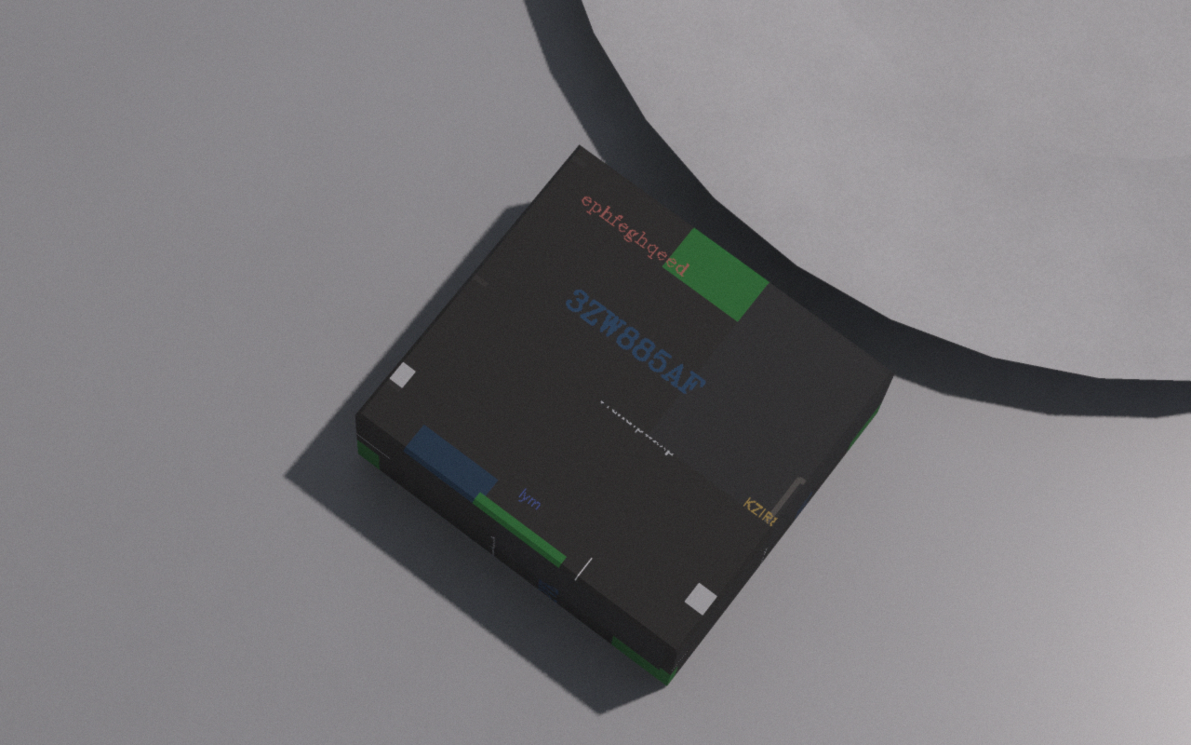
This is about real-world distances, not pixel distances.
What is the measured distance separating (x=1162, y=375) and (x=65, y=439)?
0.715 ft

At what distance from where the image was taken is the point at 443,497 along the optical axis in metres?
0.623

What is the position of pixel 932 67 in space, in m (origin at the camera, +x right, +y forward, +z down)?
(0.070, 0.669, -0.063)

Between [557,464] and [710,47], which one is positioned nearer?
[557,464]

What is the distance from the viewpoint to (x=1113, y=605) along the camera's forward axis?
639 millimetres

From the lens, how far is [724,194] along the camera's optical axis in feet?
2.113

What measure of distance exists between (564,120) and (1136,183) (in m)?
0.118

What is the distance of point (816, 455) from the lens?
2.023 ft

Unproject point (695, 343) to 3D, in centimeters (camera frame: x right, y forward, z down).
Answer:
(1.9, 62.3, -0.6)

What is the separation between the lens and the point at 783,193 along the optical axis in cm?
64.7

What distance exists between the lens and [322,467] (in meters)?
0.640

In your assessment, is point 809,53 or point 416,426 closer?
point 416,426

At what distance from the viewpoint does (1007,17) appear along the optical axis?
673 mm

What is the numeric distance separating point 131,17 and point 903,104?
0.161m

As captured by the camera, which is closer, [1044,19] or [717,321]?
[717,321]

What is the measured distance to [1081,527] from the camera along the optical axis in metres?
0.644

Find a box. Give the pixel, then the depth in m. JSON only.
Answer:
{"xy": [622, 413], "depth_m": 0.617}

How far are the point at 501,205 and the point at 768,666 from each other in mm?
110
